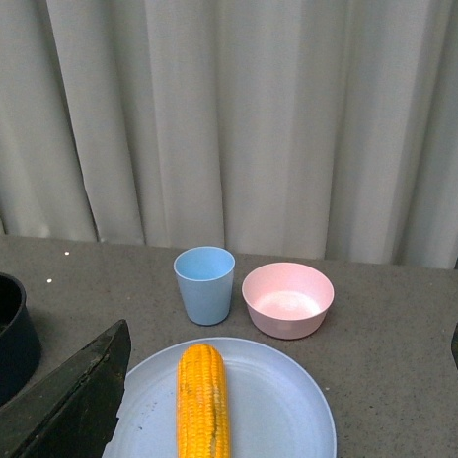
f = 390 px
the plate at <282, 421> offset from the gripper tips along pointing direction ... 17 cm
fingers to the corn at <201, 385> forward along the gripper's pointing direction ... 18 cm
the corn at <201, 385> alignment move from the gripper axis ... 6 cm to the left, 23 cm down
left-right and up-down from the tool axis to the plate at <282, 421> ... 2 cm to the right, 28 cm down
